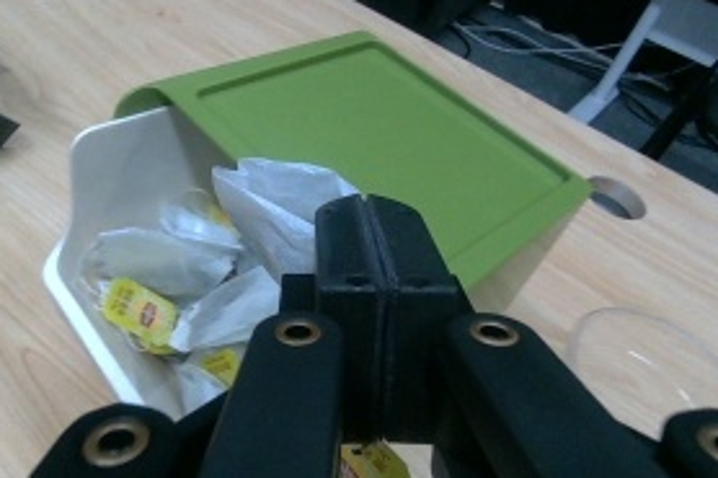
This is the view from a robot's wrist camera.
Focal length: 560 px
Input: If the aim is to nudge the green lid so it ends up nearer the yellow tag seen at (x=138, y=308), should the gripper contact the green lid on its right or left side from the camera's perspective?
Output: right
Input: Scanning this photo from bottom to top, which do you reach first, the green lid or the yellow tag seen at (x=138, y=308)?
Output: the yellow tag
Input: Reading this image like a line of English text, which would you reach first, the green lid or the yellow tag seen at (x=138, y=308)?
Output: the yellow tag
